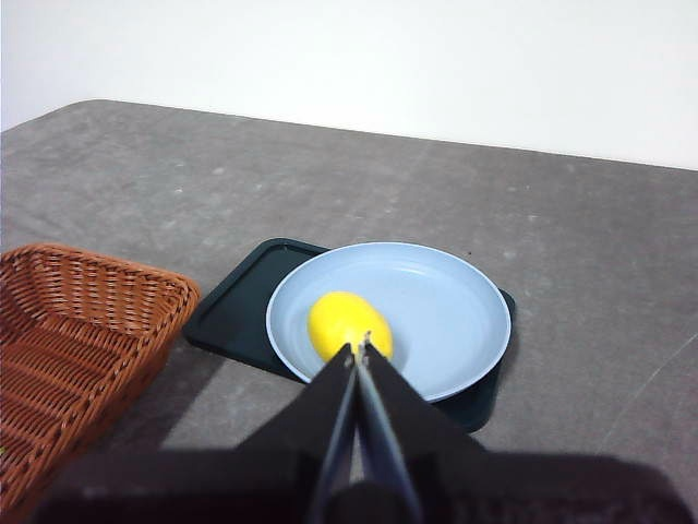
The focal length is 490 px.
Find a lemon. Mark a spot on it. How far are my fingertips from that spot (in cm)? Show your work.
Where the fingertips would meet: at (361, 378), depth ≈ 12.3 cm
Lemon: at (340, 321), depth ≈ 35.9 cm
Forward = object depth - fingertip depth = 35.9 - 12.3 = 23.6 cm
Right of the fingertips ≈ -1.3 cm
Down from the fingertips ≈ 1.5 cm
Distance = √(forward² + right² + down²) = √(23.6² + (-1.3)² + 1.5²) = 23.7 cm
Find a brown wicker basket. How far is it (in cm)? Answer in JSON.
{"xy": [65, 328], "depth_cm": 43.5}
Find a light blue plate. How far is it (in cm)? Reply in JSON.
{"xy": [458, 295], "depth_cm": 44.5}
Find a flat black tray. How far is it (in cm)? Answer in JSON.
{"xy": [235, 306], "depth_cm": 45.8}
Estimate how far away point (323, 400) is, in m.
0.096
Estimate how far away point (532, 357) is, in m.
0.405
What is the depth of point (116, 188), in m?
0.664
